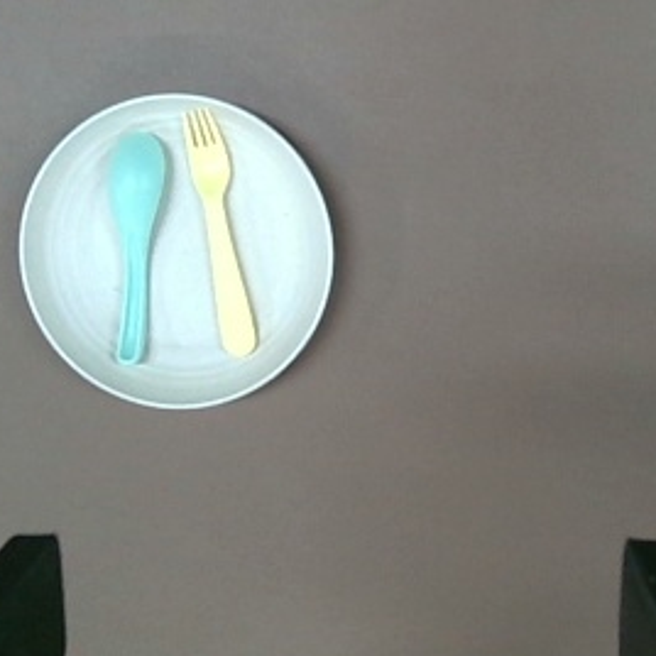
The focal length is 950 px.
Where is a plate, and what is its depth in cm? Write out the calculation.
Position in the image: (67, 263)
Opposite edges: (20, 250), (334, 250)
Apparent size = 334 - 20 = 314 px
Real size: about 20.2 cm
Distance from the camera = focal length * real size / apparent size = 950 * 20.2 / 314 = 61.1 cm
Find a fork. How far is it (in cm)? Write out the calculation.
Position in the image: (226, 263)
Opposite edges: (200, 107), (244, 358)
Apparent size = sqrt((244 - 200)^2 + (358 - 107)^2) = 255 px
Real size: about 16.4 cm
Distance from the camera = focal length * real size / apparent size = 950 * 16.4 / 255 = 61.1 cm
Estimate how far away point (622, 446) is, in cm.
62.7
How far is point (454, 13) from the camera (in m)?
0.607
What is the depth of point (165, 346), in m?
0.624
